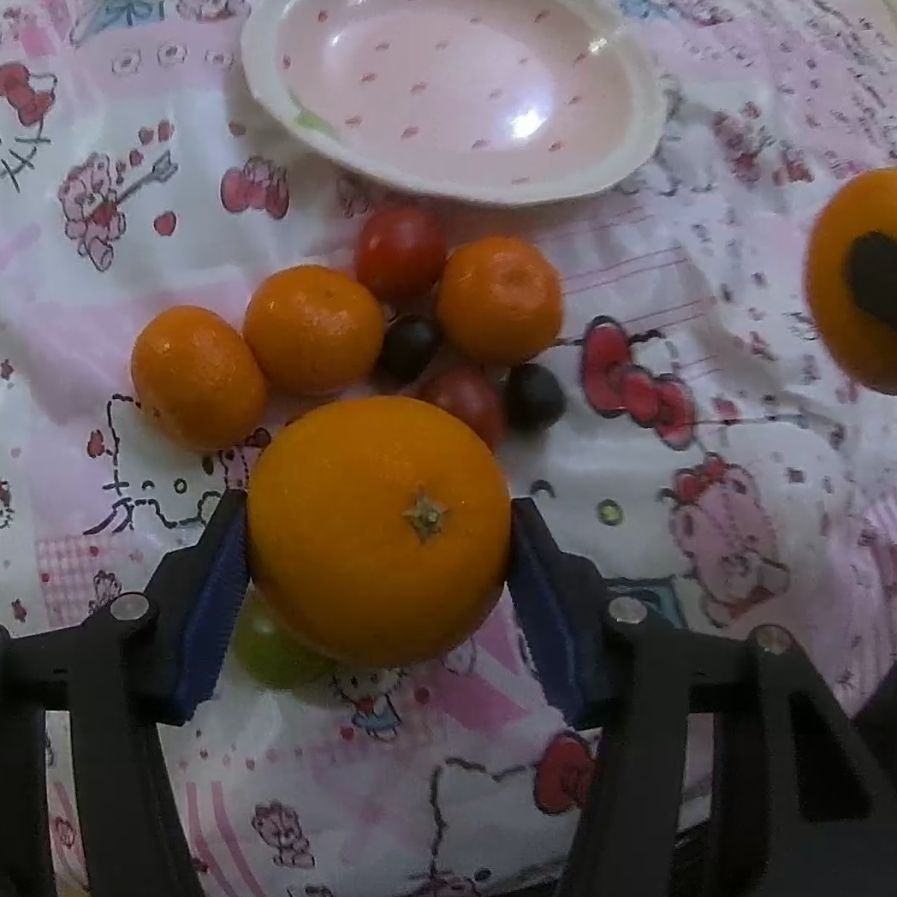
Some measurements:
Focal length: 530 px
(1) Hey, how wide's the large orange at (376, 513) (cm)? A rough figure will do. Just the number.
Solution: 5
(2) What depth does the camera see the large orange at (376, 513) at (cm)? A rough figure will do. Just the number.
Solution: 9
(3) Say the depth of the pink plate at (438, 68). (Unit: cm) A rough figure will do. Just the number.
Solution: 23
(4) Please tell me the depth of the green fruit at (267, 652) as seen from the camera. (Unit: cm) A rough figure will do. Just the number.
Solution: 13
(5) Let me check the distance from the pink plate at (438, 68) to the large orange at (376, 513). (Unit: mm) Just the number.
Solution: 225
